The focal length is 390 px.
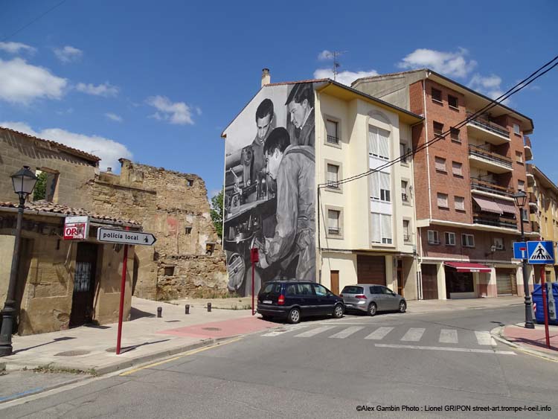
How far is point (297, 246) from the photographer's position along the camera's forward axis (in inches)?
981

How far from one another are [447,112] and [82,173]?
27556mm

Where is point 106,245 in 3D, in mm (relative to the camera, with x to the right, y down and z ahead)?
(-5875, 1244, 13352)

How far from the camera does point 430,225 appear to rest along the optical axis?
2972 cm

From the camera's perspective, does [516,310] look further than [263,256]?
No

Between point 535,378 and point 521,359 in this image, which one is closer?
point 535,378

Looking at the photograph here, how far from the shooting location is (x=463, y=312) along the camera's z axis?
70.8 feet

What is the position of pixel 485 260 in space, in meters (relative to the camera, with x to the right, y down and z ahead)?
(17.75, 4.41, 33.66)

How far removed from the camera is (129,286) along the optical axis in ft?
46.3

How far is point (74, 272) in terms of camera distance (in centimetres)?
1209

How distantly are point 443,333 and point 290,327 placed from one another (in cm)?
511

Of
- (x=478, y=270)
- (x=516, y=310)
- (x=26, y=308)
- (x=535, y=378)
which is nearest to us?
(x=535, y=378)

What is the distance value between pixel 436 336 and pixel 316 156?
15.4m

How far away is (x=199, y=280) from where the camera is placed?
2597cm

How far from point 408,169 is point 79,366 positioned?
1084 inches

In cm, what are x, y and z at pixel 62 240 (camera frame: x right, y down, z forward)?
(-651, 92, 1176)

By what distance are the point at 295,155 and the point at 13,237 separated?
18145mm

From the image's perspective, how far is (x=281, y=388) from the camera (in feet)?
20.1

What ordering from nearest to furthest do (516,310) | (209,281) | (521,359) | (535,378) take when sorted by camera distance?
(535,378) → (521,359) → (516,310) → (209,281)

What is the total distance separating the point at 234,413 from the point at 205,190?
28.5 meters

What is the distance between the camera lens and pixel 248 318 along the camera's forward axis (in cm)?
1622

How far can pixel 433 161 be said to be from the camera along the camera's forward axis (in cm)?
3053

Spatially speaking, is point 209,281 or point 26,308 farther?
point 209,281
